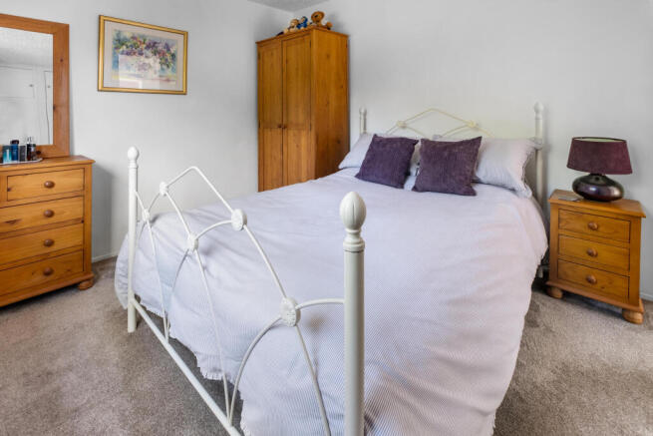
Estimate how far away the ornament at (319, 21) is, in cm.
270.0
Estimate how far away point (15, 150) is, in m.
1.880
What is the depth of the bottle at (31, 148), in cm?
192.0
